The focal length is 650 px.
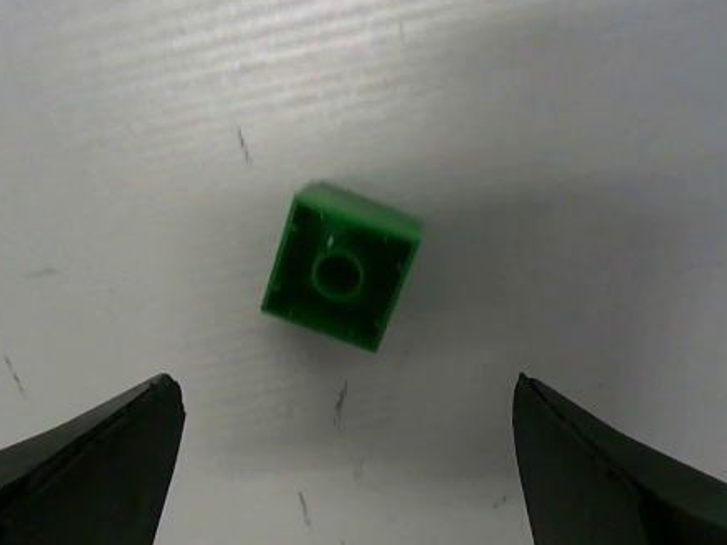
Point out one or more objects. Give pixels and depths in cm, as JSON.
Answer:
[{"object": "small dark green brick", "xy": [341, 266], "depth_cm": 16.5}]

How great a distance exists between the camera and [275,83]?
17.0cm

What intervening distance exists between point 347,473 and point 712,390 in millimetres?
112

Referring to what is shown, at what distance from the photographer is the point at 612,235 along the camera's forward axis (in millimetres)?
171

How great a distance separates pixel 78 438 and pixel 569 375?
0.134 meters

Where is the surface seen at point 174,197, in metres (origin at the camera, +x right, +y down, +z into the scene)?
(-0.053, -0.021, 0.184)

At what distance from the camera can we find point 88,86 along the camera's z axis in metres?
0.177

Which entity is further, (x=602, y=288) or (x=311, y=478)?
(x=311, y=478)

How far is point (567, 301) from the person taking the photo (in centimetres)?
17.8

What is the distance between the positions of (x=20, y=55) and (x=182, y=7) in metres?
0.047

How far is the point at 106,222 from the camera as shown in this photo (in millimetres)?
189

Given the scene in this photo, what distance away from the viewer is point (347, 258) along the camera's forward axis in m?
0.161

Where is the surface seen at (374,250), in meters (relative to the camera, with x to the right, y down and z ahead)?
(0.003, -0.005, 0.160)

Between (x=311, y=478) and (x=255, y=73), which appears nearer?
(x=255, y=73)

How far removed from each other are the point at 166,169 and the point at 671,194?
13.4 centimetres

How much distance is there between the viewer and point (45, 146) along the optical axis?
0.184 m

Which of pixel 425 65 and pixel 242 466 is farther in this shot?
pixel 242 466

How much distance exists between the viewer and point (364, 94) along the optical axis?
0.552 ft
